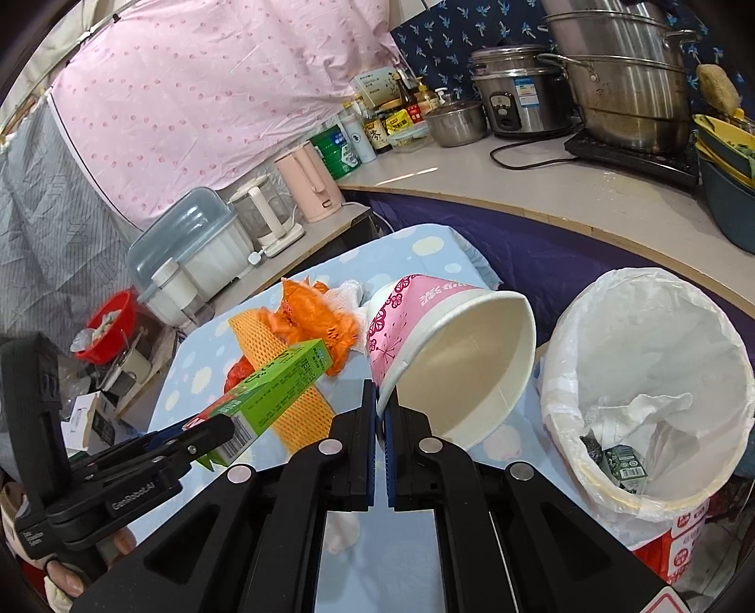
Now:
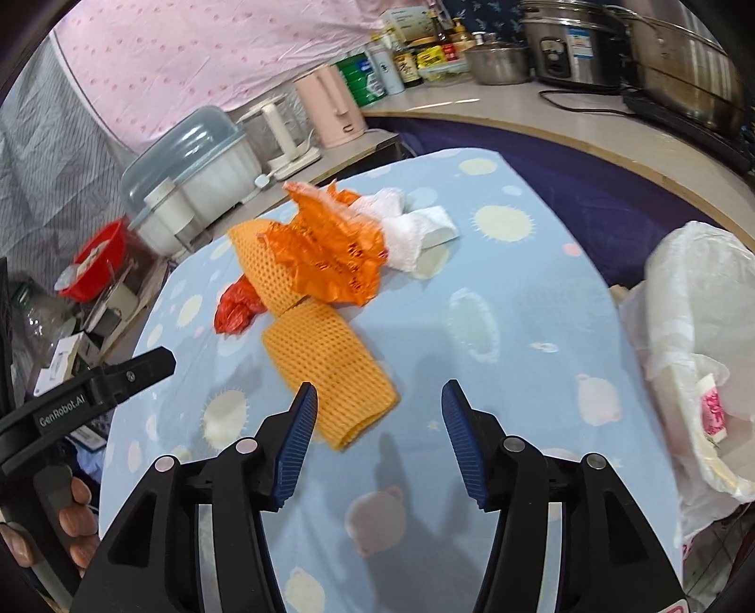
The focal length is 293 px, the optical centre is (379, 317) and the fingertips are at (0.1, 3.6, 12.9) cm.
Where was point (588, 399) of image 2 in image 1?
[496, 441]
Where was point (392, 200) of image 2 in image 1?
[352, 292]
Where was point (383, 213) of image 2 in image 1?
[345, 304]
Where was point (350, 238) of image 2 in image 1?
[328, 323]
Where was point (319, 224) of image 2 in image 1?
[301, 311]
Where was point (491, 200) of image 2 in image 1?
[436, 278]
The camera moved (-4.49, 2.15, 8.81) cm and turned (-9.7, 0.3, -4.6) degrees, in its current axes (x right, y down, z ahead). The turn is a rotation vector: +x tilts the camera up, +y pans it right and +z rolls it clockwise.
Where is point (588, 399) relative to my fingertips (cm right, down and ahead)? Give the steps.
Match in image 1: (496, 441)
Lens distortion: too large to triangulate
Estimated depth ≈ 15.3 cm
Right of the camera ≈ 13.9 cm
Down from the camera ≈ 5.5 cm
Offset = (right, down, depth) - fingertips = (13.9, 5.5, 15.3) - (0.1, 3.6, 12.9) = (13.8, 1.9, 2.4) cm
Is that point where the fingertips would close? no
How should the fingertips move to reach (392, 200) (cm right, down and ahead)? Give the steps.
Match in image 1: (352, 292)
Lens distortion: too large to triangulate
Estimated depth ≈ 29.4 cm
Right of the camera ≈ 1.4 cm
Down from the camera ≈ -12.4 cm
Offset = (right, down, depth) - fingertips = (1.4, -12.4, 29.4) - (0.1, 3.6, 12.9) = (1.3, -16.0, 16.5) cm
Is that point where the fingertips would close? no
